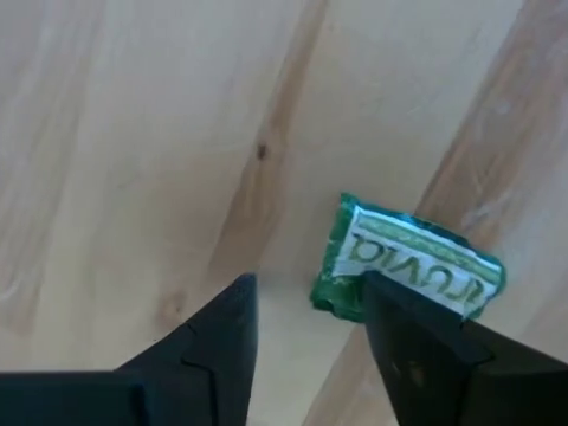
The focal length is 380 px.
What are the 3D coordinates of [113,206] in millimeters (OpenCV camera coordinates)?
(-48, -2, 107)

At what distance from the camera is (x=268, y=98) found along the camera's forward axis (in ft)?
0.317

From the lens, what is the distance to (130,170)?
0.340 feet

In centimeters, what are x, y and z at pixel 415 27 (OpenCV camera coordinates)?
(3.1, -4.3, 9.1)

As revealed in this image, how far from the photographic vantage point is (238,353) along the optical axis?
0.074 meters

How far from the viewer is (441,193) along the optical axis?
10.2 cm

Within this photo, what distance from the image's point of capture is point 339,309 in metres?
0.109

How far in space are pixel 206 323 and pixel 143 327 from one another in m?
0.056

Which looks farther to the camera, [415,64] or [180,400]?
[415,64]

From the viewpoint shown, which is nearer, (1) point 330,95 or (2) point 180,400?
(2) point 180,400

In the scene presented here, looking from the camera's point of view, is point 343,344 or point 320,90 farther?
point 343,344

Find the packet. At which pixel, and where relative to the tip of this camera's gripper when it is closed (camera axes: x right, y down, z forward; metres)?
(407, 271), offset (0.026, -0.005, -0.007)

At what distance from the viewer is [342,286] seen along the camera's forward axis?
0.107 metres

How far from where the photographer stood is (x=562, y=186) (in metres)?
0.101

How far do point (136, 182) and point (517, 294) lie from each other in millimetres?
112

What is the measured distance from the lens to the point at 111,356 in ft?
0.402

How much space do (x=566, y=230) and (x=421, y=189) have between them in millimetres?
41

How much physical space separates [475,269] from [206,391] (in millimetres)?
77
